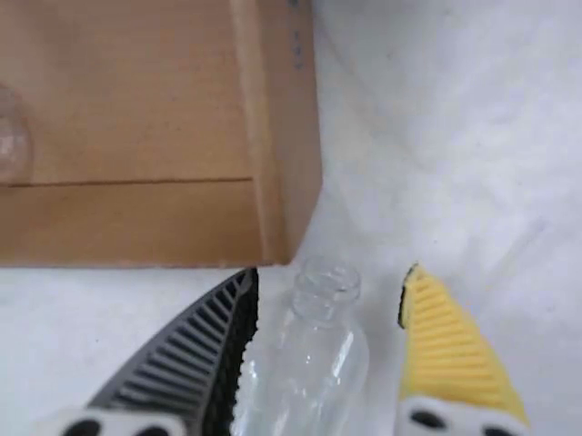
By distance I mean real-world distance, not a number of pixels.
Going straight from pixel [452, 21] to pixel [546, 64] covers 0.028m.
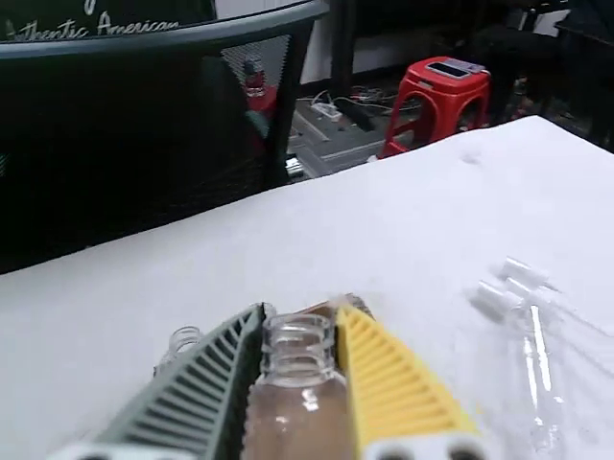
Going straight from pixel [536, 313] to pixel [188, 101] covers 0.463m.
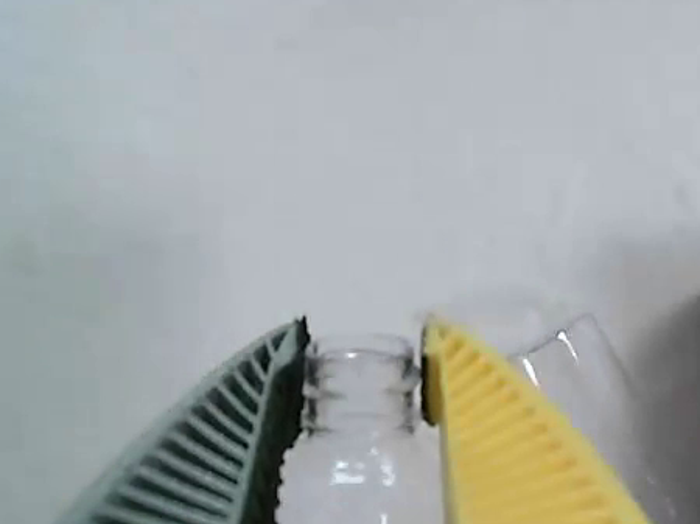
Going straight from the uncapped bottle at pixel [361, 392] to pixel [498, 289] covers 0.158m.
